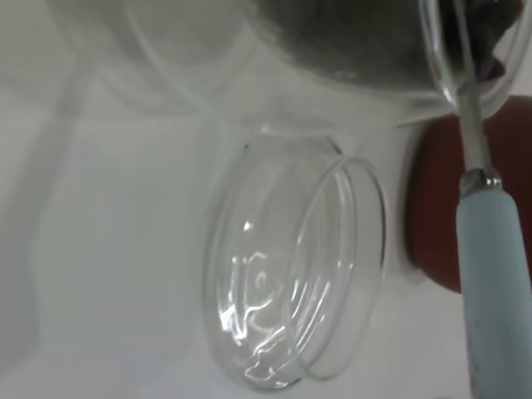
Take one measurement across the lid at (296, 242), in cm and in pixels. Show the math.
Physical span ≈ 9.1 cm
Edges: (285, 387), (304, 140)
Span in the image = √((304 - 285)² + (387 - 140)²) = 248 px
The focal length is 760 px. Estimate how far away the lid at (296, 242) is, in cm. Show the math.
Depth = focal length · physical span / span in the image = 760 · 9.1 / 248 = 27.9 cm
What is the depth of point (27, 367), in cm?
17.6
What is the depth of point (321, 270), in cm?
28.8
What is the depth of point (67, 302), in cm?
18.3
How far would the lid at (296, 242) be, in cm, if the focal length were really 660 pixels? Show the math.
Depth = focal length · physical span / span in the image = 660 · 9.1 / 248 = 24.2 cm
